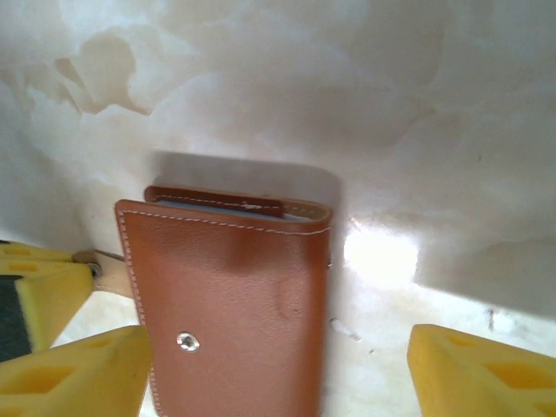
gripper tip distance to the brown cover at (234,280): 2.5 centimetres
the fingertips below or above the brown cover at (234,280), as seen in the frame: below
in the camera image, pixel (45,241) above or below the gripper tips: above
